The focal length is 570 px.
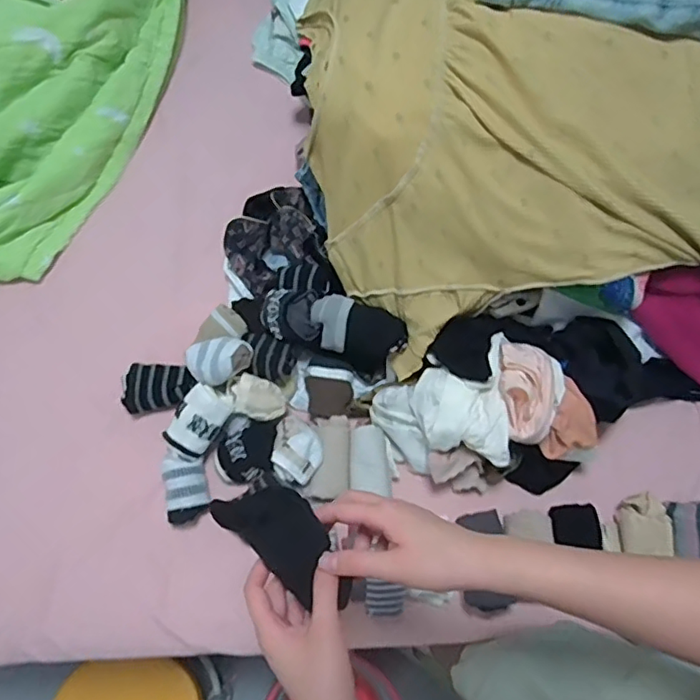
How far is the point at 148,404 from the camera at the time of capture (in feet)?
2.472

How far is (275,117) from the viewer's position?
3.075 ft

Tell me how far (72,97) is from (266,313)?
1.519 feet

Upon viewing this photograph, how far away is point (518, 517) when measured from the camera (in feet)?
2.400

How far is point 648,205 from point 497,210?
0.160m

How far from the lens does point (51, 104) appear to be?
841mm

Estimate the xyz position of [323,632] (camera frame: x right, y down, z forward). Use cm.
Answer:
(-1.8, 19.0, 38.5)

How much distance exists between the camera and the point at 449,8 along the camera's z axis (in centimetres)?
60.5

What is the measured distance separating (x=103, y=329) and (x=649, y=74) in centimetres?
73.1

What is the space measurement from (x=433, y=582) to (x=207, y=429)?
404 mm

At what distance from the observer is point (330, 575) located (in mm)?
405

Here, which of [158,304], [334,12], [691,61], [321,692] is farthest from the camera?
[158,304]

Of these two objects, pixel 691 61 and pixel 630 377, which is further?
pixel 630 377

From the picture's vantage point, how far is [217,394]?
72.1cm

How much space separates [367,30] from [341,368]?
0.403 meters

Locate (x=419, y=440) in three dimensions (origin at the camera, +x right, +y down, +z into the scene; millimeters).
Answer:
(88, 115, 729)

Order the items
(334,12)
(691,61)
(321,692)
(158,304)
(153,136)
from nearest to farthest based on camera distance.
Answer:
1. (321,692)
2. (691,61)
3. (334,12)
4. (158,304)
5. (153,136)

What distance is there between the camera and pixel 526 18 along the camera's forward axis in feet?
1.923

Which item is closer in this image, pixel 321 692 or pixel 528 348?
pixel 321 692

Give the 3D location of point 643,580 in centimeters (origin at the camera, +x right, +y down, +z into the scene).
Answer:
(19.3, 15.1, 37.6)

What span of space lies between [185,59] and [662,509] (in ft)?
3.235

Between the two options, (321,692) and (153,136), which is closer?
(321,692)

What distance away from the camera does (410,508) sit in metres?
0.429
